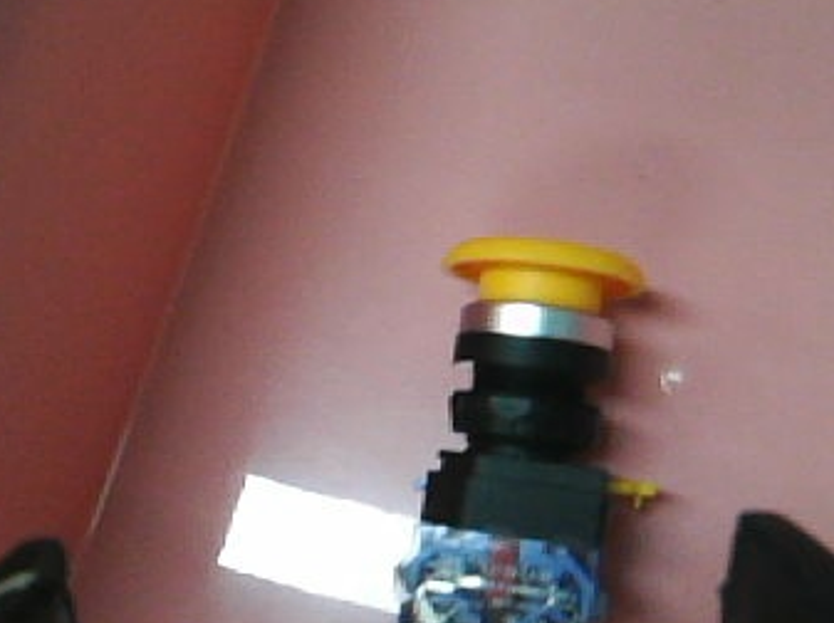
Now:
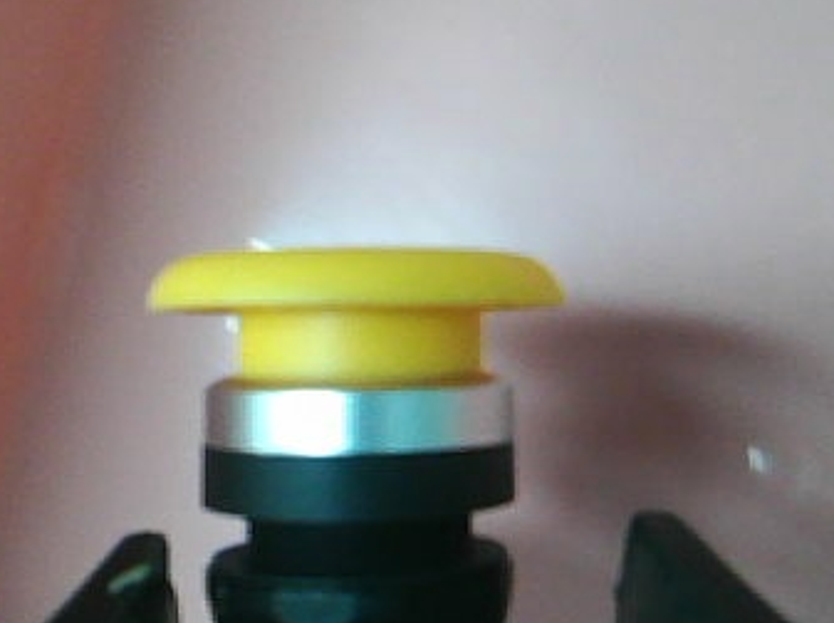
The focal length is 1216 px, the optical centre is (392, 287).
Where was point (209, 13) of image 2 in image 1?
[279, 98]
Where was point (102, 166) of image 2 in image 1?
[207, 200]
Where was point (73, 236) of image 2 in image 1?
[186, 246]
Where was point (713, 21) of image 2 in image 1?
[614, 91]
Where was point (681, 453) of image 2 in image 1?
[610, 372]
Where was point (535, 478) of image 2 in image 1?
hidden
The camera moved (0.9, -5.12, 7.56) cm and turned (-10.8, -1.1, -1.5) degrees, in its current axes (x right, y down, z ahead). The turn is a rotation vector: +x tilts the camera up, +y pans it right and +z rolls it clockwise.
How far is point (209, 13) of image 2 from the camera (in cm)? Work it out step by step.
In image 1: (279, 98)
Lens distortion: small
With the camera's turn undone = (279, 98) rotated by (10.8, 1.1, 1.5) degrees = (306, -149)
Parallax in y = -149 - 13 = -162 px
Pixels from centre = -149 - 287 = -436 px
Depth = (focal length * move down - pixels from centre * move ahead) / parallax = (1216 * (-5.12) - (-436) * 7.56) / (-162) = (-6225.92 - (-3296.16)) / (-162) = -2929.76 / (-162) = 18.1 cm
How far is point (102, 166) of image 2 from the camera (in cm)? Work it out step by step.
In image 1: (207, 200)
Lens distortion: small
With the camera's turn undone = (207, 200) rotated by (10.8, 1.1, 1.5) degrees = (231, -41)
Parallax in y = -41 - 166 = -207 px
Pixels from centre = -41 - 287 = -328 px
Depth = (focal length * move down - pixels from centre * move ahead) / parallax = (1216 * (-5.12) - (-328) * 7.56) / (-207) = (-6225.92 - (-2479.68)) / (-207) = -3746.24 / (-207) = 18.1 cm
